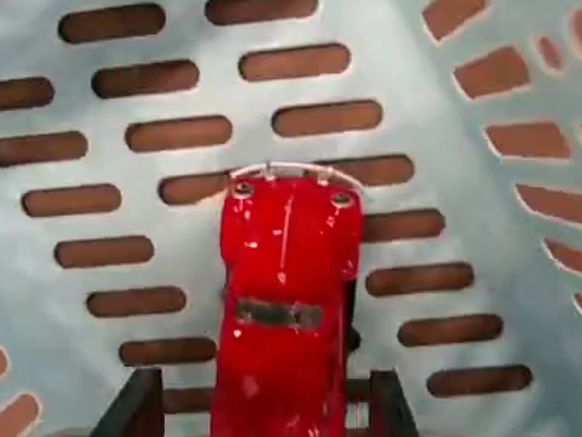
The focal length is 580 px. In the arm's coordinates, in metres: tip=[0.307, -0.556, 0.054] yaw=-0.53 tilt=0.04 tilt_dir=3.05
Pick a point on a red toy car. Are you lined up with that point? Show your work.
Red toy car: pixel (283, 328)
Spot straight below the gripper: (272, 376)
Offset right in the picture ~ 0.004 m
Offset up in the picture ~ 0.014 m
Picture right, in the arm's axes = (cos(yaw), sin(yaw)) = (cos(-0.53), sin(-0.53)) = (0.863, -0.506)
Picture up, in the arm's axes = (-sin(yaw), cos(yaw)) = (0.506, 0.863)
Move = offset right * picture right + offset up * picture up = 0.004 * (0.863, -0.506) + 0.014 * (0.506, 0.863) = (0.011, 0.010) m
Goal = tip + move = (0.307, -0.556) + (0.011, 0.010) = (0.318, -0.546) m
Length of the move = sqrt(0.011**2 + 0.010**2) = 0.015 m
Lined up (within 0.02 m)? 0.015 < 0.02, so yes
